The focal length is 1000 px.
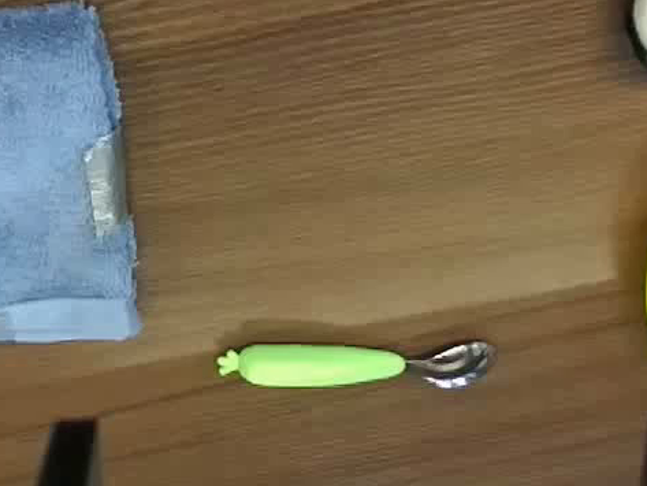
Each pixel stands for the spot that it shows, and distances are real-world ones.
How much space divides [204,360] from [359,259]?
10.2cm

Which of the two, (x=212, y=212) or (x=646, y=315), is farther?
(x=646, y=315)

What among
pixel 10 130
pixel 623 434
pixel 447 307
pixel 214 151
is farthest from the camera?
pixel 623 434

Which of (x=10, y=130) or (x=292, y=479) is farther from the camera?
(x=292, y=479)

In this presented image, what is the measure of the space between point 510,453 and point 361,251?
0.18 m

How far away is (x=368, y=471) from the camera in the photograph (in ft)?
1.97

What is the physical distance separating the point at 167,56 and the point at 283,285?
13.5cm

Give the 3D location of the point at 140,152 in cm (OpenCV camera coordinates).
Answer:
(-8.7, -4.3, 47.5)

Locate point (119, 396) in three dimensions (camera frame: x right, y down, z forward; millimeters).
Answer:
(-114, 85, 547)

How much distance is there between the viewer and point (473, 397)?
58.1cm

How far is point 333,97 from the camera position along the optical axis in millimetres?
476

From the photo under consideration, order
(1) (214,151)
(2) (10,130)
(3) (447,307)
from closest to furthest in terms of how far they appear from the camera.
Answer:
(2) (10,130)
(1) (214,151)
(3) (447,307)

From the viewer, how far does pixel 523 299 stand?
55.0 centimetres

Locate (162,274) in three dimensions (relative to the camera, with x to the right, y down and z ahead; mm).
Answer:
(-83, 16, 510)

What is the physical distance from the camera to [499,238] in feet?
1.73

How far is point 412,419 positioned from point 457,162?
16.3 centimetres

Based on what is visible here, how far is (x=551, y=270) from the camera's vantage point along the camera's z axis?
1.782 feet

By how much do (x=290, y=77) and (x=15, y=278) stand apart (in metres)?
0.16

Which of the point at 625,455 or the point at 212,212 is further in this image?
the point at 625,455

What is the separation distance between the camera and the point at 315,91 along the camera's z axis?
473 mm

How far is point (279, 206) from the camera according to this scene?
499mm

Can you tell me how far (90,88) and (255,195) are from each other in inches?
4.01

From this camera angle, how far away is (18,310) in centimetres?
48.6
